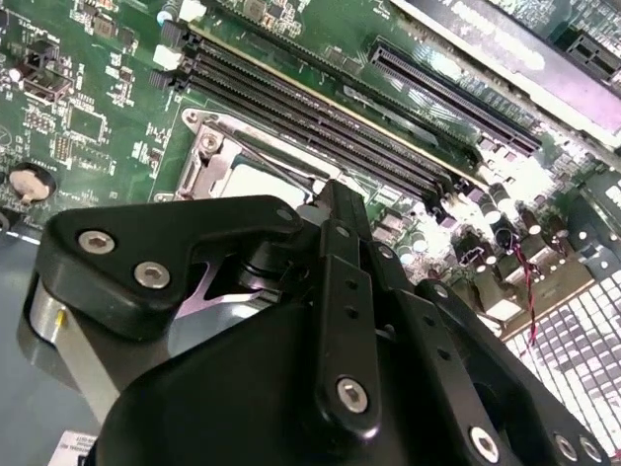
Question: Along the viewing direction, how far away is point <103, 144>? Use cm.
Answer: 19.8 centimeters

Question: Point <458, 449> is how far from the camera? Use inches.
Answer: 2.5 inches

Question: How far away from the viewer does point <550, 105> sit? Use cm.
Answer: 10.5 centimeters

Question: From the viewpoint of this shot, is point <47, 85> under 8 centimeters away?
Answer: No

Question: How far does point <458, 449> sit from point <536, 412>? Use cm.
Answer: 3.5 centimeters

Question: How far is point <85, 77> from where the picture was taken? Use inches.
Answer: 6.9 inches

